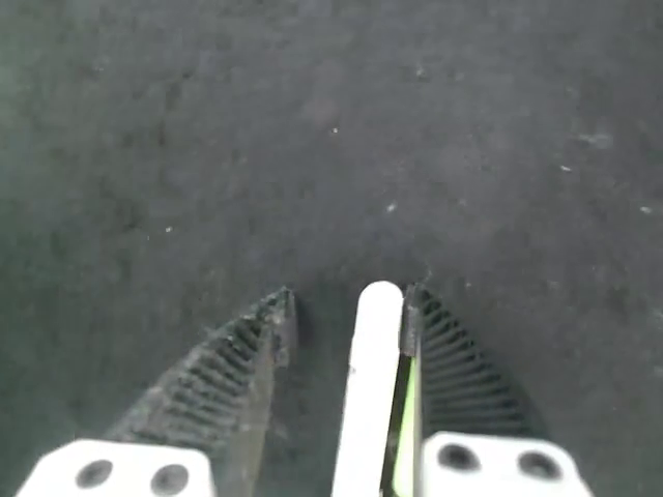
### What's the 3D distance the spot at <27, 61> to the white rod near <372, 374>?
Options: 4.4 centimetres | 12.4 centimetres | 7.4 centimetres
12.4 centimetres

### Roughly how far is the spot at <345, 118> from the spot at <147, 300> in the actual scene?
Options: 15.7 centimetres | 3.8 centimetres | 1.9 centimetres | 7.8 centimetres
7.8 centimetres

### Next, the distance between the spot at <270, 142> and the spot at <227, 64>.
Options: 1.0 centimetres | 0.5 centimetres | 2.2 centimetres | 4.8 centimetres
2.2 centimetres

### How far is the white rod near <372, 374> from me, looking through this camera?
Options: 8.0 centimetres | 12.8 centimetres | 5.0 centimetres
12.8 centimetres

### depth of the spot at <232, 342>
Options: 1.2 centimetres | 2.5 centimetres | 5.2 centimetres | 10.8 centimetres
10.8 centimetres

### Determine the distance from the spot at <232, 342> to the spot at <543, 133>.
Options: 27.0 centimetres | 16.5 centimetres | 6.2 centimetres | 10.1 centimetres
10.1 centimetres

